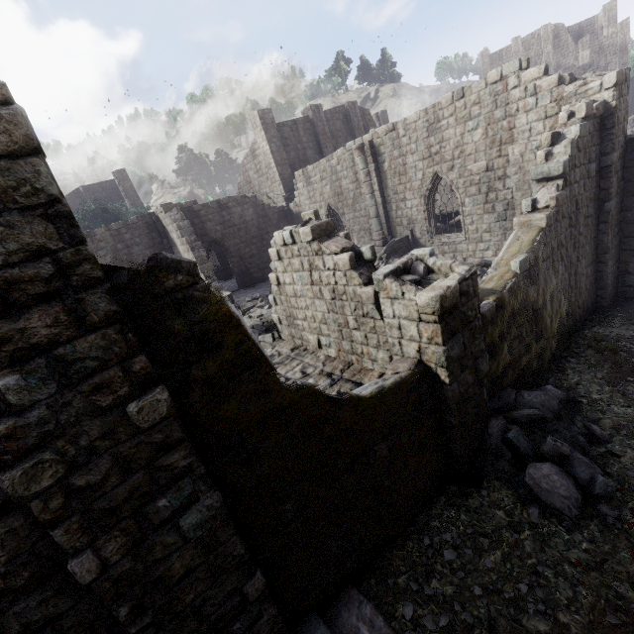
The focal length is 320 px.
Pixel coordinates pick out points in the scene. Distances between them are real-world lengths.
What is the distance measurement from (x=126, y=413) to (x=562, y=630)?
6418mm

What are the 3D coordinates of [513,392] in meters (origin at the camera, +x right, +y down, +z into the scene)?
(4.87, 1.88, 7.84)

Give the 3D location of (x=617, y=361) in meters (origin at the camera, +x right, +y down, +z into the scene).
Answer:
(8.59, 1.26, 9.05)

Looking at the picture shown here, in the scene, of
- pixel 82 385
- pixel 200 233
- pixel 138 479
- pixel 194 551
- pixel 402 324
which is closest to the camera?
pixel 82 385

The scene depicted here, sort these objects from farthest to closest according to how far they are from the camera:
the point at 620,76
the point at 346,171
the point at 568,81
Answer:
the point at 346,171, the point at 568,81, the point at 620,76

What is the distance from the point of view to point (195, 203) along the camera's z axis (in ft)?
72.9

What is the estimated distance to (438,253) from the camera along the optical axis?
16469mm

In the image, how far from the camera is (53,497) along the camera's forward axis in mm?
2773

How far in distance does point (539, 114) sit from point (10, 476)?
15.7 m

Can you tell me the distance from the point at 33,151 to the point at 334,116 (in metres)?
30.2

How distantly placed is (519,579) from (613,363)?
7.13m

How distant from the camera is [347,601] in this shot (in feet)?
17.4

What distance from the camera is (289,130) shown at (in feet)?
83.1

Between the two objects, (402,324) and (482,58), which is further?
(482,58)

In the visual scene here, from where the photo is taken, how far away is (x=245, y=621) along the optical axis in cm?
405

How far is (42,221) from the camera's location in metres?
2.55

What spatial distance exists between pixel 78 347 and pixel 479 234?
610 inches

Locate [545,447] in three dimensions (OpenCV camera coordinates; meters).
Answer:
(4.66, 2.66, 6.47)

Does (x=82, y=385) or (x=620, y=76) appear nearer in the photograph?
(x=82, y=385)

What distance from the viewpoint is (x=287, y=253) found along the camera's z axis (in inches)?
364

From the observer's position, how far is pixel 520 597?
4852mm

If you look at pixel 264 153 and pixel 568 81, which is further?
pixel 264 153

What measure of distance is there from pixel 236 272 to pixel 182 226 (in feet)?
22.7
